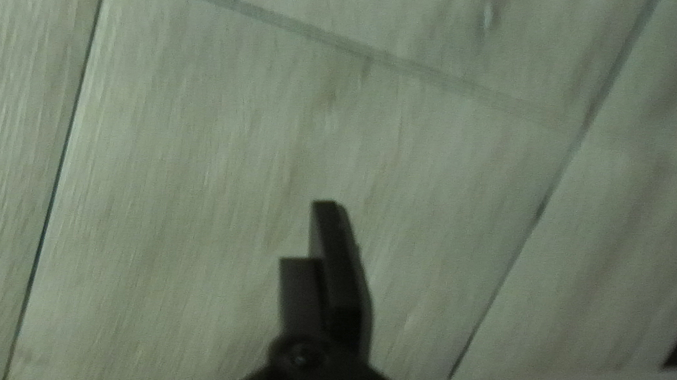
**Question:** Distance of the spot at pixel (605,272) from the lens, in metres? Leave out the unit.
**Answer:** 0.499

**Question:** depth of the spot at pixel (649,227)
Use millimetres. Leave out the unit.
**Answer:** 492

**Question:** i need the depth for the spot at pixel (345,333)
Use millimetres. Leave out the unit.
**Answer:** 113

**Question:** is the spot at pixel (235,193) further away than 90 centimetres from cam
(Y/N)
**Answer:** N

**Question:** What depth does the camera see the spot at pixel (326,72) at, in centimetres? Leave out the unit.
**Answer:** 40.2

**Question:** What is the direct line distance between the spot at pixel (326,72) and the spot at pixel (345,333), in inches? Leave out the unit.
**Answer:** 12.0

